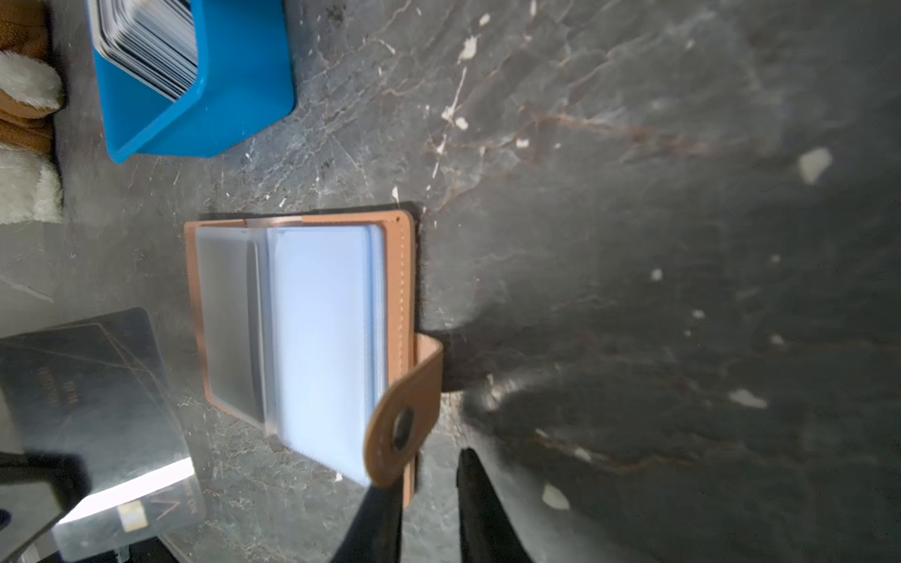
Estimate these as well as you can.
The axial distance from the jaws to the black credit card at (93, 385) is 1.2in.
The gripper is lined up with the strap at (405, 423) once it moves 0.2in left and 0.7in up.
Relative to the gripper, the black credit card at (93, 385) is on the left.
